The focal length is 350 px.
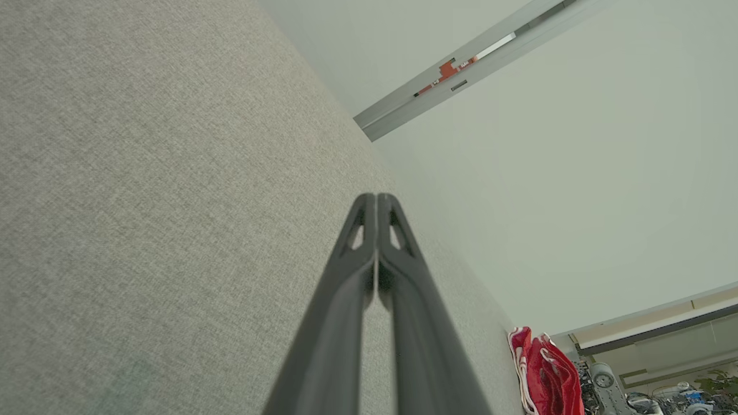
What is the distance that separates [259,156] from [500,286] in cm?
101.6

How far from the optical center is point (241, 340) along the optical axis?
0.198 m

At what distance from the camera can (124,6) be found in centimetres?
21.7

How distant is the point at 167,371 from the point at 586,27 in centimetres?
80.5

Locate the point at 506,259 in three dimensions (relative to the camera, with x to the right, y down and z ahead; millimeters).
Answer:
(398, 149, 1028)

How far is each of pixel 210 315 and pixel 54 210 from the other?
8.8cm

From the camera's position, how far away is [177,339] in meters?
0.172

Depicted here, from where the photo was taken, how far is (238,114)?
26.4cm

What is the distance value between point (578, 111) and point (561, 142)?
0.076 m

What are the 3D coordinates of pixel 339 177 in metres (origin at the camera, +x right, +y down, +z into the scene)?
(-0.029, -0.031, 0.351)

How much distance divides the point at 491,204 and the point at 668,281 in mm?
613

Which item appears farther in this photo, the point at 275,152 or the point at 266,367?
the point at 275,152

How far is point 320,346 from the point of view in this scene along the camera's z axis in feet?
0.196

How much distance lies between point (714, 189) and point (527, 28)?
0.629 meters

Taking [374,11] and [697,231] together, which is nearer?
[374,11]

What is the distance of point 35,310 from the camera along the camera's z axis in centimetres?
13.2

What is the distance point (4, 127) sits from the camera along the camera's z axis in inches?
5.54

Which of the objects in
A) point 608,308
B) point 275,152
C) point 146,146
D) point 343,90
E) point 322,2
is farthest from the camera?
point 608,308

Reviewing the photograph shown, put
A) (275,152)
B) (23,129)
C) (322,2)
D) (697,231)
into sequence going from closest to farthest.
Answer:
(23,129) → (275,152) → (322,2) → (697,231)

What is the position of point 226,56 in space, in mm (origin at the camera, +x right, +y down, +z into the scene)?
(-120, -127, 282)

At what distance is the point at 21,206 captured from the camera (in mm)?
138

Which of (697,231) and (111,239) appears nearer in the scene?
(111,239)

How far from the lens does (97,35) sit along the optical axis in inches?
7.55
